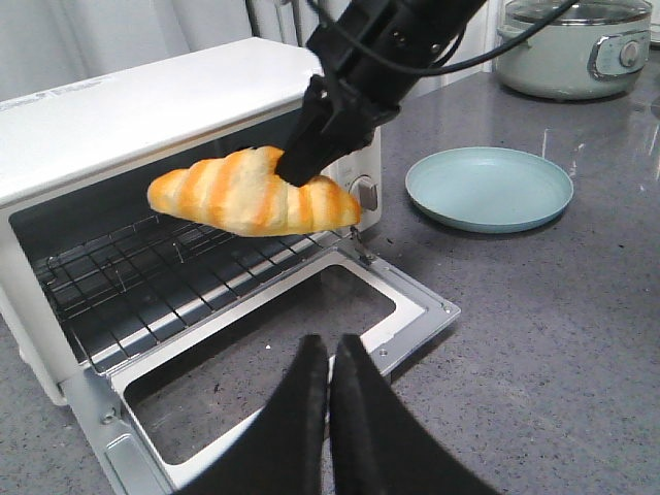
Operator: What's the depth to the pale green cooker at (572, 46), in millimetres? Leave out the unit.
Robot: 827
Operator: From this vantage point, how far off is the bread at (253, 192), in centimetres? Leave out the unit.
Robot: 36.6
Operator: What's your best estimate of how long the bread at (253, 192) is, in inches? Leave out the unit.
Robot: 6.0
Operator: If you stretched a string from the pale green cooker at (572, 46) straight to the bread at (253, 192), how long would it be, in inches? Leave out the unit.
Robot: 27.3
